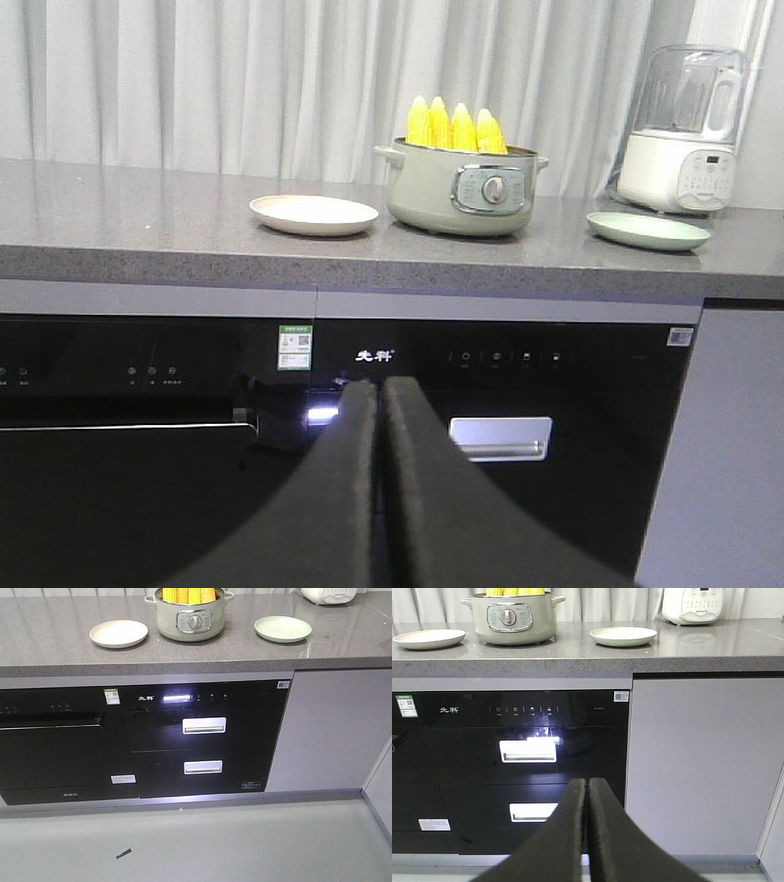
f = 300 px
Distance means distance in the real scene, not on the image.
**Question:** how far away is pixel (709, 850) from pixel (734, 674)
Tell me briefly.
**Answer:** Roughly 25.3 inches in a straight line.

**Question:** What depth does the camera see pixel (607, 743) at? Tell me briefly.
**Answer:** I'd estimate 36.2 inches.

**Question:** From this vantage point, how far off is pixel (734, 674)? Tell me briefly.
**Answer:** That's 30.7 inches.

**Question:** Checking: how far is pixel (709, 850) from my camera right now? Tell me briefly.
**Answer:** Maybe 42.4 inches.

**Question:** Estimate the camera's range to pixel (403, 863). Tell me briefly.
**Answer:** 44.1 inches.

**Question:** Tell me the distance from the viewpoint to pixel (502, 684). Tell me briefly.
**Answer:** I'd say 32.5 inches.

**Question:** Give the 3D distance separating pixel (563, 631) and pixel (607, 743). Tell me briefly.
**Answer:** About 18.2 inches, straight-line.

